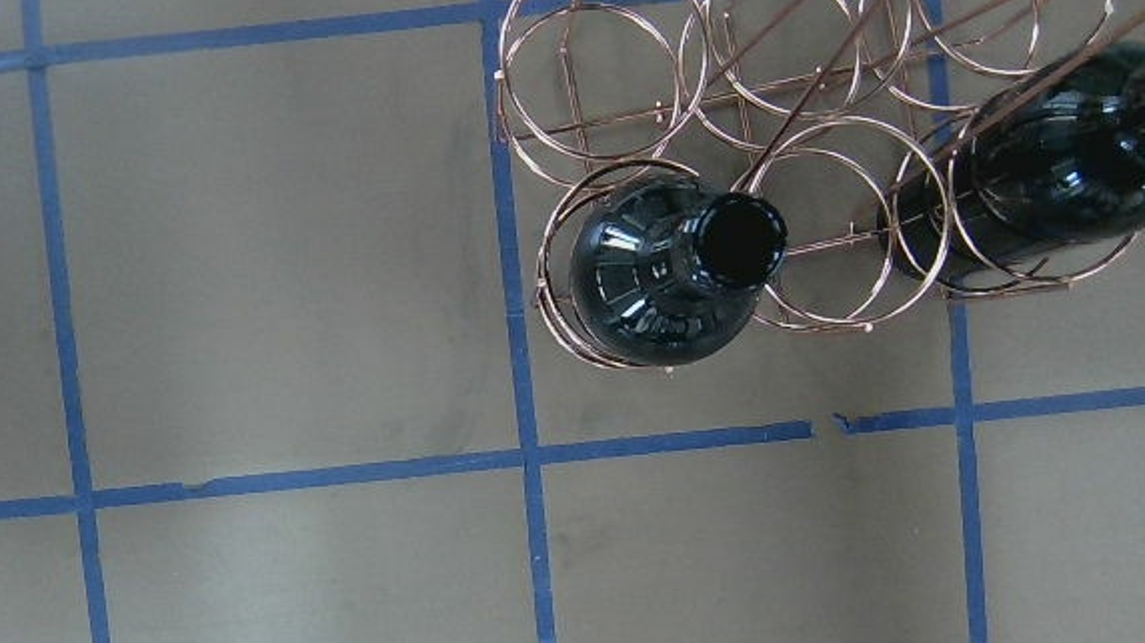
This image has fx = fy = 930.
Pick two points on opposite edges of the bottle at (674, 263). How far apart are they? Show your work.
True size: about 6.9 cm
Edges: (645, 363), (698, 182)
Size in the image = sqrt((698 - 645)^2 + (363 - 182)^2) = 189 px
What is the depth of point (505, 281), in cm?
50.2
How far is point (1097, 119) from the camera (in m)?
0.324
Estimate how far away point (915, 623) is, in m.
0.514
